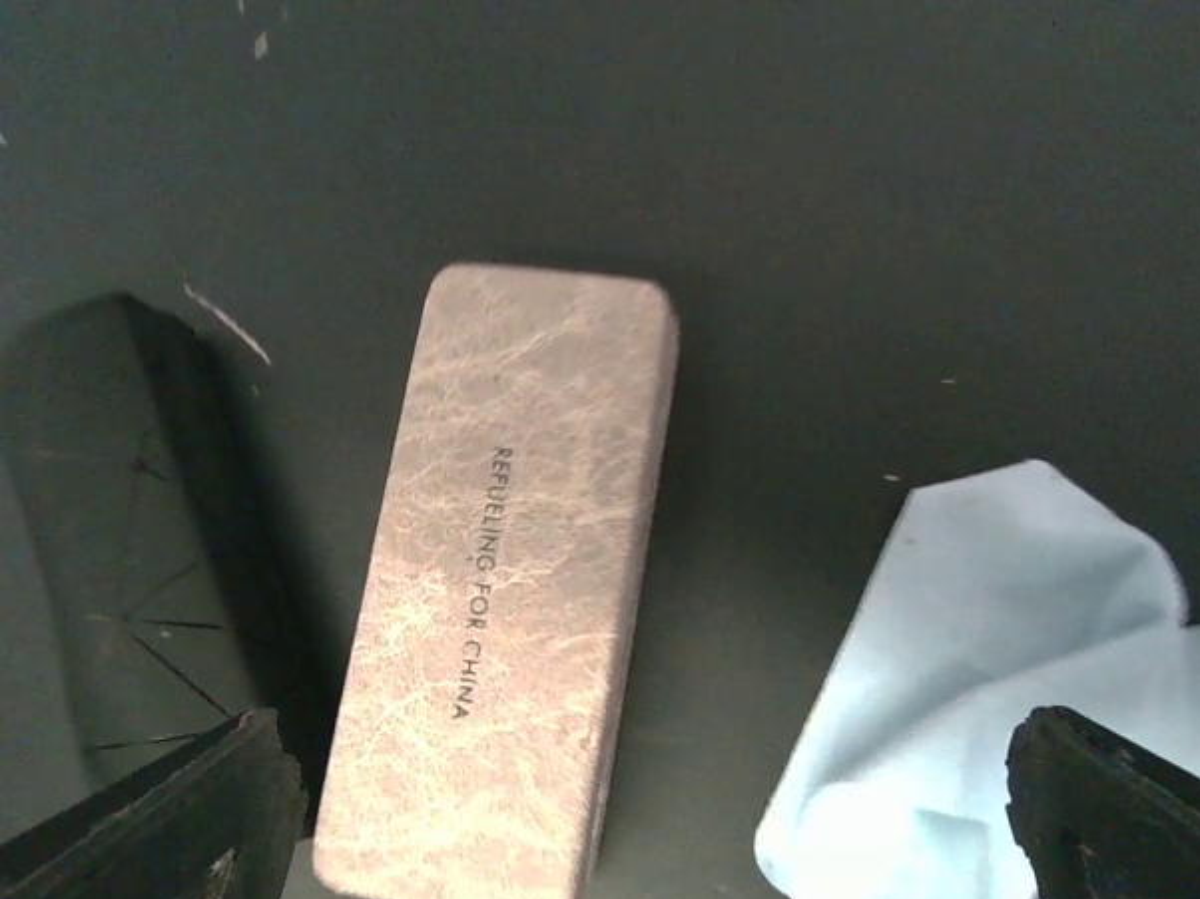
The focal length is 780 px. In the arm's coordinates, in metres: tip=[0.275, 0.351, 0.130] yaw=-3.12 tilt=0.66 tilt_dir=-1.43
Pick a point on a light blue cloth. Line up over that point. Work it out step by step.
Light blue cloth: pixel (1017, 599)
Spot straight below the gripper: (690, 692)
Gap right in the image: about 0.088 m
Gap up in the image: about 0.024 m
Image right, in the arm's axes = (cos(yaw), sin(yaw)) = (cos(-3.12), sin(-3.12)) = (-1.000, -0.022)
Image up, in the arm's axes = (-sin(yaw), cos(yaw)) = (0.022, -1.000)
Move = gap right * image right + gap up * image up = 0.088 * (-1.000, -0.022) + 0.024 * (0.022, -1.000) = (-0.087, -0.026) m
New position = tip + move = (0.275, 0.351) + (-0.087, -0.026) = (0.188, 0.325) m
Distance to move = sqrt((-0.087)^2 + (-0.026)^2) = 0.091 m
Lined up to begin with (within 0.02 m)? 0.091 >= 0.02, so no
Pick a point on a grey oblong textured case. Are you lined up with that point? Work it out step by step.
Grey oblong textured case: pixel (463, 802)
Spot straight below the gripper: (690, 692)
Gap right in the image: about -0.052 m
Gap up in the image: about -0.024 m
Image right, in the arm's axes = (cos(yaw), sin(yaw)) = (cos(-3.12), sin(-3.12)) = (-1.000, -0.022)
Image up, in the arm's axes = (-sin(yaw), cos(yaw)) = (0.022, -1.000)
Move = gap right * image right + gap up * image up = -0.052 * (-1.000, -0.022) + (-0.024) * (0.022, -1.000) = (0.051, 0.025) m
New position = tip + move = (0.275, 0.351) + (0.051, 0.025) = (0.326, 0.376) m
Distance to move = sqrt(0.051^2 + 0.025^2) = 0.057 m
Lined up (within 0.02 m)? 0.057 >= 0.02, so no
